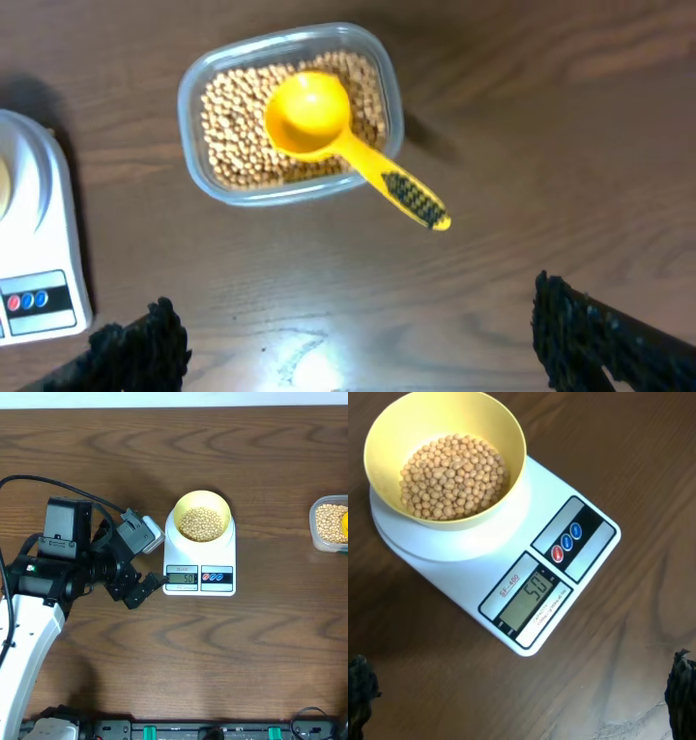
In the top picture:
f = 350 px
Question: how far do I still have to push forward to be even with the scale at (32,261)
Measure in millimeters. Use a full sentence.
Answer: The forward distance from the fingertips along the tool axis to the scale at (32,261) is 189 mm.

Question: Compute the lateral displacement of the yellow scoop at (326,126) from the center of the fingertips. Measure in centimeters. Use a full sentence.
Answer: The lateral shift required before the jaws line up with the yellow scoop at (326,126) is 1.4 cm to the left.

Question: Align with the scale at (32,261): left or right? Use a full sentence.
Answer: The scale at (32,261) is positioned to the gripper's left.

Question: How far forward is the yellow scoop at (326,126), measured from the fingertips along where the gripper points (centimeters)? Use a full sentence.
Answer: Depth-wise, along the approach, the yellow scoop at (326,126) lies in front of the fingers by 18.4 cm.

